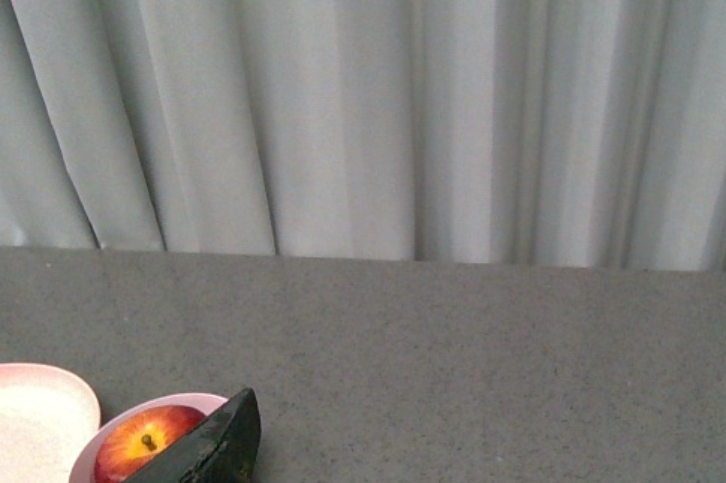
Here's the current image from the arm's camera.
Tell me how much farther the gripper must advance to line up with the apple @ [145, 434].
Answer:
220 millimetres forward.
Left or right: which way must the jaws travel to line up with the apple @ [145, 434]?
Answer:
Left, as far as I can tell.
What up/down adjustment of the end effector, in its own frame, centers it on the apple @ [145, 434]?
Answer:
The gripper should go 232 millimetres down.
